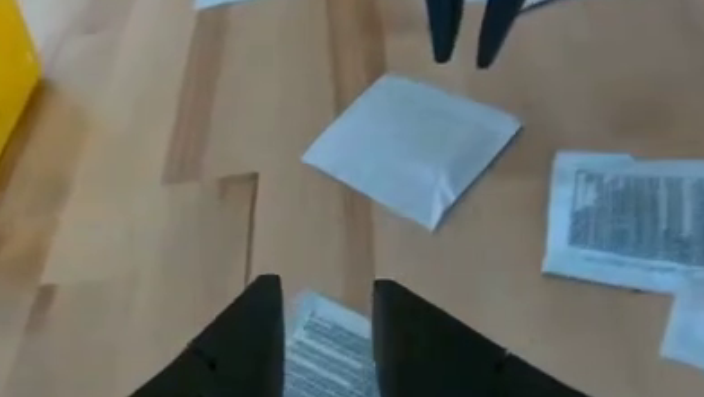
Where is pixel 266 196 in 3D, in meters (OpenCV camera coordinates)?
(-0.034, -0.001, 0.225)

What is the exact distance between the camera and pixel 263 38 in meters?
0.290

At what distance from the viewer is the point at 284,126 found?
0.812 feet

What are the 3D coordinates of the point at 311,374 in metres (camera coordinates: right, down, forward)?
(-0.013, 0.053, 0.176)

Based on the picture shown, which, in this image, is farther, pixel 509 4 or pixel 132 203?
pixel 132 203

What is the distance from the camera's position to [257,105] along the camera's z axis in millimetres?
259

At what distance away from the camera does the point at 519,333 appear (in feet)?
0.580

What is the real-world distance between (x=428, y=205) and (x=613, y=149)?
6.6cm

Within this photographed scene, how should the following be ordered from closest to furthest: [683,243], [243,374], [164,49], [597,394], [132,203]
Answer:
[243,374] → [597,394] → [683,243] → [132,203] → [164,49]

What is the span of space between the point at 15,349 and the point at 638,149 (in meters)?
0.231

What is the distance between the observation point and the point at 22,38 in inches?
10.99

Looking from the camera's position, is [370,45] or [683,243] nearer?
[683,243]

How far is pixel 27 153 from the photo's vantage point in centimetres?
26.5

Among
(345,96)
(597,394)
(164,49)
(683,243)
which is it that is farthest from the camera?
(164,49)

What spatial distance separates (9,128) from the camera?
0.270 meters

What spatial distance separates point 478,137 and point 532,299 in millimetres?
69

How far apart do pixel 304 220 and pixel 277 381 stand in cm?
13.2

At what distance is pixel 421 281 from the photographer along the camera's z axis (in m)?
0.192

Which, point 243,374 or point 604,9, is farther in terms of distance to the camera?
point 604,9

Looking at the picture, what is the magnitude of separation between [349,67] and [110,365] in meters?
0.160

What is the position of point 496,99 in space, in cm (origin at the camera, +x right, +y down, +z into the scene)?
(5.6, -3.9, 23.8)

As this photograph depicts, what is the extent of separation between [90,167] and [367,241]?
5.29 inches

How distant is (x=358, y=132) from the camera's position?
238 millimetres
